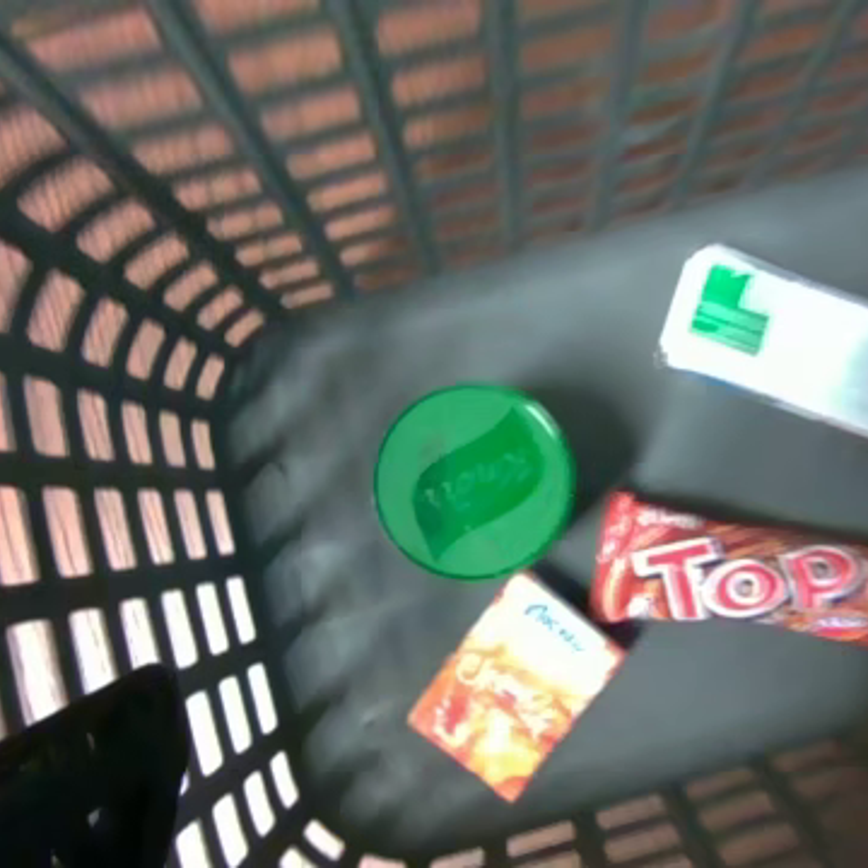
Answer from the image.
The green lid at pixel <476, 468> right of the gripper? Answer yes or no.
No

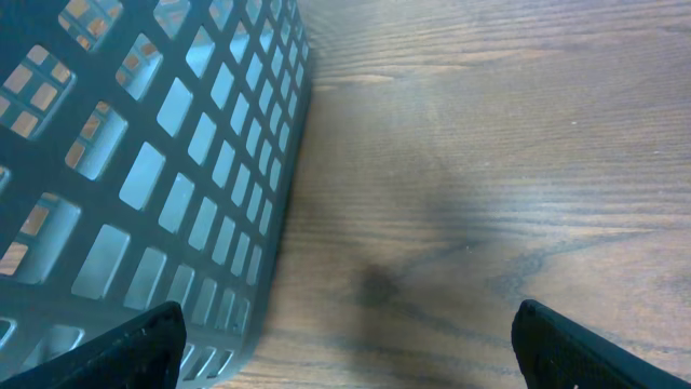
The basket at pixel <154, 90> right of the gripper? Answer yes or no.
No

